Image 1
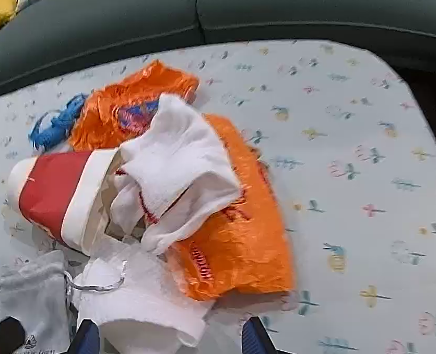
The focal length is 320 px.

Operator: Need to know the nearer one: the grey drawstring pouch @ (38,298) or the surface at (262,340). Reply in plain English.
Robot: Of the grey drawstring pouch @ (38,298) and the surface at (262,340), the one in front from the camera's view is the surface at (262,340).
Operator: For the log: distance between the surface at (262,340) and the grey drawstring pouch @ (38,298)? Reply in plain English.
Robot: The distance separating the surface at (262,340) and the grey drawstring pouch @ (38,298) is roughly 7.5 inches.
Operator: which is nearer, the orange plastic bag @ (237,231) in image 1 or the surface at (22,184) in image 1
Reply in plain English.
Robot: Of the orange plastic bag @ (237,231) in image 1 and the surface at (22,184) in image 1, nearest the camera position is the orange plastic bag @ (237,231) in image 1.
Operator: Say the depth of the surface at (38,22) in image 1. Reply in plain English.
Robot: From the lens, the surface at (38,22) in image 1 is about 29.8 inches away.
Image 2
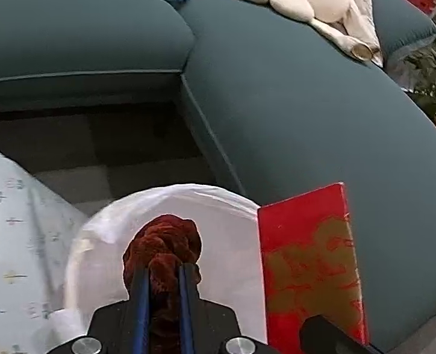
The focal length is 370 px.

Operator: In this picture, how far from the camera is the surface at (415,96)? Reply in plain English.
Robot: From the lens, the surface at (415,96) is about 61.6 inches away.
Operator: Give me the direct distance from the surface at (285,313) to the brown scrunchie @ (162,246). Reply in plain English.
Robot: Measured in 3D, the distance from the surface at (285,313) to the brown scrunchie @ (162,246) is 3.0 inches.
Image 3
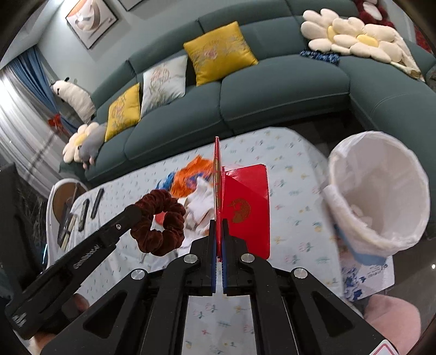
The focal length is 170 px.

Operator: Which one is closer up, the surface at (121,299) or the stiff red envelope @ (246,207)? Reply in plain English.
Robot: Between the stiff red envelope @ (246,207) and the surface at (121,299), the nearer to the camera turns out to be the surface at (121,299).
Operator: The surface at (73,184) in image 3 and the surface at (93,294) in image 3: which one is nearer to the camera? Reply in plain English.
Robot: Between the surface at (73,184) in image 3 and the surface at (93,294) in image 3, the one that comes first in depth is the surface at (93,294) in image 3.
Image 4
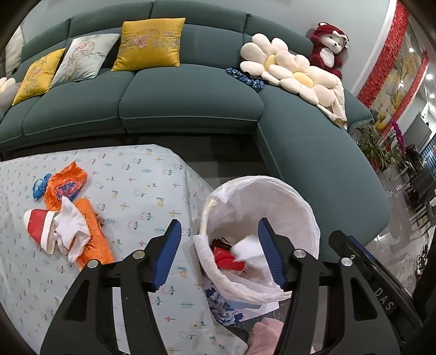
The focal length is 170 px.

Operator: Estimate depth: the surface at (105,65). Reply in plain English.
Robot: As far as I can tell, the surface at (105,65) is 28.8 inches from the camera.
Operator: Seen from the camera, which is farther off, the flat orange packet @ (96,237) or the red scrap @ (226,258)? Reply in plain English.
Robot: Seen from the camera, of the flat orange packet @ (96,237) and the red scrap @ (226,258) the further one is the red scrap.
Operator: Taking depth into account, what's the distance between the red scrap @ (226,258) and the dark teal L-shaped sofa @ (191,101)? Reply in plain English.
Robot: The red scrap @ (226,258) and the dark teal L-shaped sofa @ (191,101) sit about 24.6 inches from each other.
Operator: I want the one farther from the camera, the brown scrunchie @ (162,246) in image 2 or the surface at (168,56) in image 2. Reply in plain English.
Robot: Depth comparison of the brown scrunchie @ (162,246) in image 2 and the surface at (168,56) in image 2: the farther is the surface at (168,56) in image 2.
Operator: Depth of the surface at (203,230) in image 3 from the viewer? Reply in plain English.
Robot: As far as I can tell, the surface at (203,230) in image 3 is 11.6 inches from the camera.
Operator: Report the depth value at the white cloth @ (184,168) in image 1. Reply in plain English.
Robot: Relative to the camera, the white cloth @ (184,168) in image 1 sits at a depth of 7.6 inches.
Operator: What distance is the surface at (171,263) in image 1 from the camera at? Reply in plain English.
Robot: Looking through the camera, the surface at (171,263) in image 1 is about 7.5 inches away.
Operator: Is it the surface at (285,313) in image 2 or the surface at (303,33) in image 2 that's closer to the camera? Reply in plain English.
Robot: Between the surface at (303,33) in image 2 and the surface at (285,313) in image 2, the nearer to the camera turns out to be the surface at (285,313) in image 2.
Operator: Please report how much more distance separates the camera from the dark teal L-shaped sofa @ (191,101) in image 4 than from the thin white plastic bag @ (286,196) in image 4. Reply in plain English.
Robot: From the viewpoint, the dark teal L-shaped sofa @ (191,101) in image 4 is farther than the thin white plastic bag @ (286,196) in image 4 by approximately 12.4 inches.
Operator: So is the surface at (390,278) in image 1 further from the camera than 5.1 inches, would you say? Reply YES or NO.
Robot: YES
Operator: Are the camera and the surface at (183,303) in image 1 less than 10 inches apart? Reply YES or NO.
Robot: YES
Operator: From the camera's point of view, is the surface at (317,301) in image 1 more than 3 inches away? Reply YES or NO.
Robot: YES
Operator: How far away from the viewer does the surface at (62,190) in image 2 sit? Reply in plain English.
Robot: The distance from the camera to the surface at (62,190) in image 2 is 35.2 inches.
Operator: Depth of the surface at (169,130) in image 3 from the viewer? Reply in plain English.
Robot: The surface at (169,130) in image 3 appears at a camera distance of 34.4 inches.
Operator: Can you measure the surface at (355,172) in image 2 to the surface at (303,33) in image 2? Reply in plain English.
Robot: Measured in 3D, the distance from the surface at (355,172) in image 2 to the surface at (303,33) in image 2 is 20.8 inches.
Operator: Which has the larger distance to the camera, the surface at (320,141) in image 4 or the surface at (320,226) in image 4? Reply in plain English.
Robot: Comparing the surface at (320,226) in image 4 and the surface at (320,141) in image 4, the more distant object is the surface at (320,141) in image 4.
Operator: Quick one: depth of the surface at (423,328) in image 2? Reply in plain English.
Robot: The camera is separated from the surface at (423,328) in image 2 by 40.5 inches.
